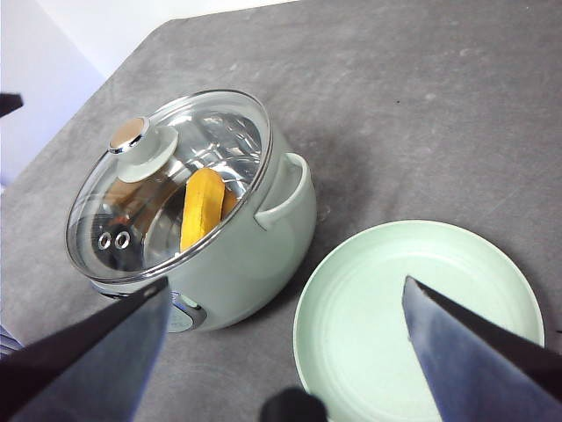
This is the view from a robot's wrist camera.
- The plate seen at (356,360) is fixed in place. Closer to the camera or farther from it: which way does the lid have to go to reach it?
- closer
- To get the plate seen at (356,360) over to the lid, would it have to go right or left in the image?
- left
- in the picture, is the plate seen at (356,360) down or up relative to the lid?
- down
